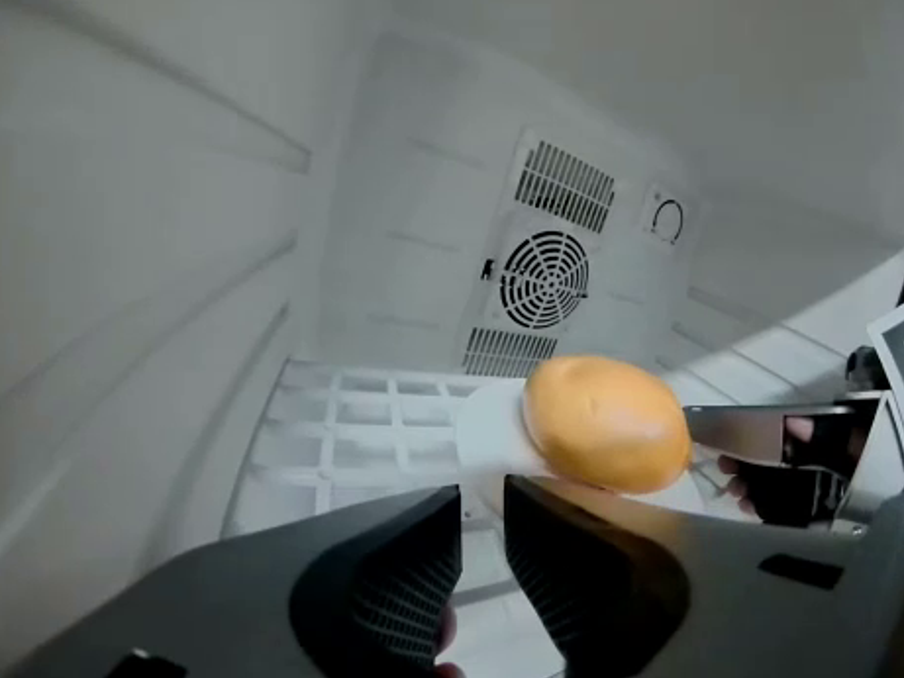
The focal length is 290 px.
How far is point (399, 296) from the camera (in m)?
0.202
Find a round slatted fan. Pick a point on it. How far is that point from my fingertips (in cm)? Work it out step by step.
Where the fingertips would meet: pixel (508, 468), depth ≈ 11.0 cm
Round slatted fan: pixel (548, 269), depth ≈ 22.0 cm
Forward = object depth - fingertip depth = 22.0 - 11.0 = 11.0 cm
Right of the fingertips ≈ 3.8 cm
Down from the fingertips ≈ -10.2 cm
Straight-line distance = sqrt(forward^2 + right^2 + down^2) = sqrt(11.0^2 + 3.8^2 + (-10.2)^2) = 15.5 cm
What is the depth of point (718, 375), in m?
0.243
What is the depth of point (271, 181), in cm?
8.7
